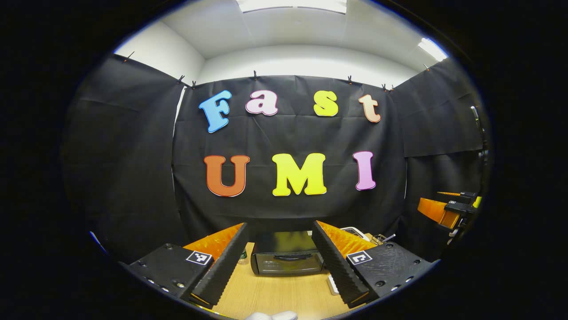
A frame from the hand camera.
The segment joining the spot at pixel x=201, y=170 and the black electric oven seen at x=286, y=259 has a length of 76.3 cm.
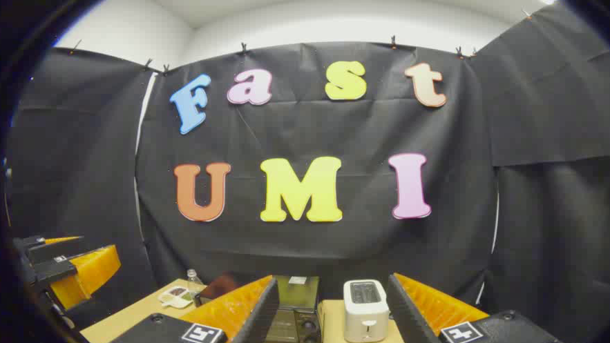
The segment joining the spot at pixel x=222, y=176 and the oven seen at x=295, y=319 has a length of 78.5 cm.
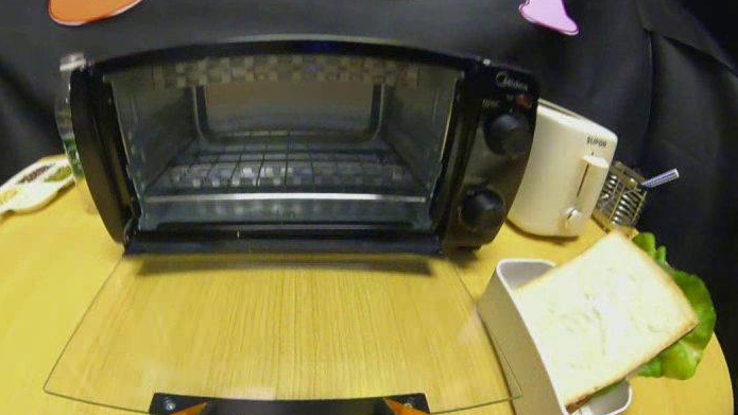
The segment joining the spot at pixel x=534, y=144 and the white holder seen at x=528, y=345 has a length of 22.6 cm.
